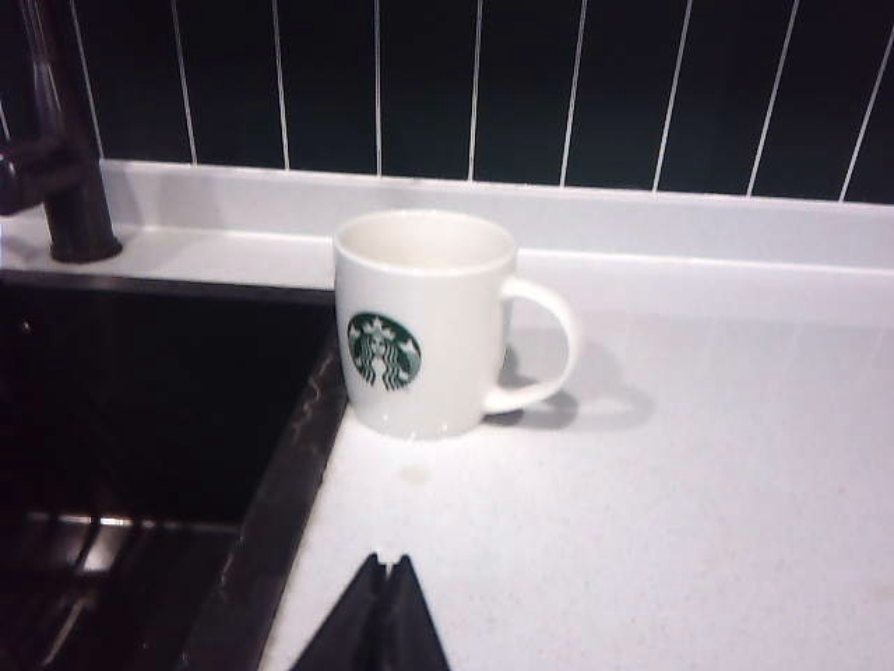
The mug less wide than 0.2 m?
yes
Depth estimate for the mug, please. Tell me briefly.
Its depth is about 0.272 m.
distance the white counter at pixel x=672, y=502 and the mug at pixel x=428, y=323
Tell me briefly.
Just about 0.131 m.
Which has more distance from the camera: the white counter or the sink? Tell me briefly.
The sink, I'd say.
